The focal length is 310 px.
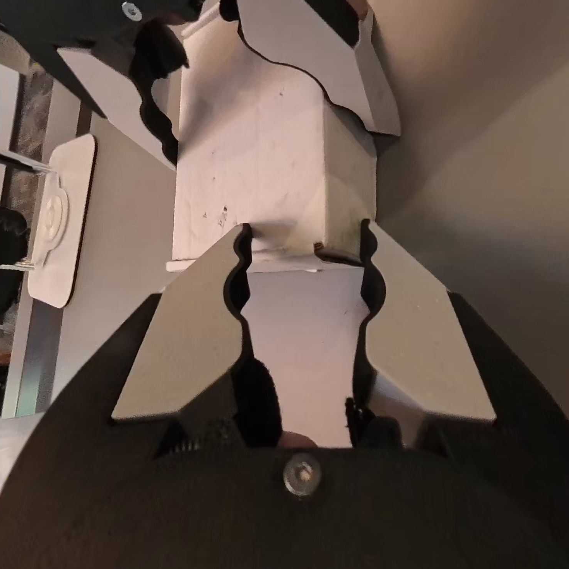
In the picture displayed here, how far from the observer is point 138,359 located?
0.076 meters

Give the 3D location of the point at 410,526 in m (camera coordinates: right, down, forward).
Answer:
(0.018, 0.034, 0.046)

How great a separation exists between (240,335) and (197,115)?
0.151 meters

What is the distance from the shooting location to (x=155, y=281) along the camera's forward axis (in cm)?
29.3

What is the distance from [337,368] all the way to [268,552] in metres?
0.133

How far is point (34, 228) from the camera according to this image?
51.9cm

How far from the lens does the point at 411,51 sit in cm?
15.3

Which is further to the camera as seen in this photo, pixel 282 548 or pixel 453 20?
pixel 453 20

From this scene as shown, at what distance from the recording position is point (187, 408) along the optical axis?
6.6 centimetres

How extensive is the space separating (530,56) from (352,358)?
163 mm

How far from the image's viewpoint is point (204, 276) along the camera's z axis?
0.100 meters

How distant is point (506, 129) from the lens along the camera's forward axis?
4.96 inches

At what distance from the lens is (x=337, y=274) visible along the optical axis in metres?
0.177

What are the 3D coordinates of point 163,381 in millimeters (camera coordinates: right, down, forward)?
(-26, 20, 72)

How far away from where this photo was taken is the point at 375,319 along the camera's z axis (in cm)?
8.2

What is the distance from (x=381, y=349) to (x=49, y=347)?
1.599 ft

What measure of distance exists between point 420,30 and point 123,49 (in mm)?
147

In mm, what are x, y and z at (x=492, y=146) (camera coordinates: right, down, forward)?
(94, -63, 129)

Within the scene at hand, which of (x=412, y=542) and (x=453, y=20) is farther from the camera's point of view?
(x=453, y=20)

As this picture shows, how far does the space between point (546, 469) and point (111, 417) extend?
80 mm
